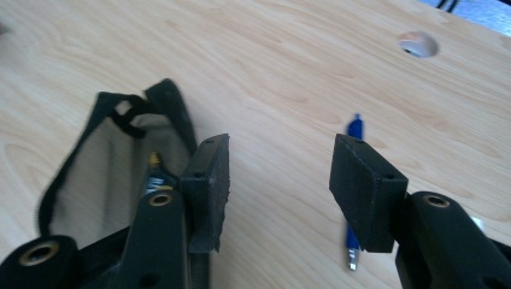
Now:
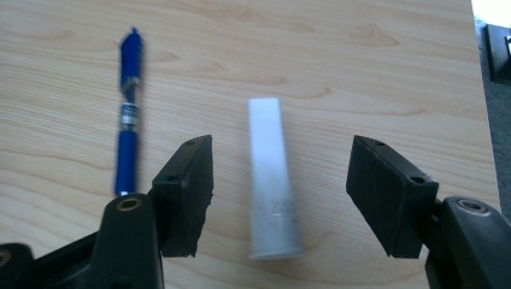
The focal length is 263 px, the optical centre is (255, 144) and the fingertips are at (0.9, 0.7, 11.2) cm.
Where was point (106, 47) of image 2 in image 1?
[332, 120]
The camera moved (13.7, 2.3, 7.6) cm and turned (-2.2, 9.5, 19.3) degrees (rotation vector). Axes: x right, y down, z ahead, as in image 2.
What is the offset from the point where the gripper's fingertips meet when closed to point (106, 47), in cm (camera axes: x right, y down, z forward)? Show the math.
In image 1: (332, 120)
Lens distortion: small
With the camera's turn undone = (332, 120) rotated by (2.2, -9.5, -19.3) degrees = (274, 94)
Disparity in x = 274 - 106 = 168 px
Pixels from centre = 274 - 255 = 19 px
Depth = (focal length * move right - pixels from centre * move ahead) / disparity = (263 * 13.7 - 19 * 7.6) / 168 = (3603.1 - 144.4) / 168 = 3458.7 / 168 = 20.6 cm
Right of the camera: about -11.8 cm
Down from the camera: about -7.7 cm
Offset = (right, down, depth) - fingertips = (-11.8, -7.7, 20.6) - (0.9, 0.7, 11.2) = (-12.7, -8.4, 9.4) cm
Would closing now pinch that exact spot? no
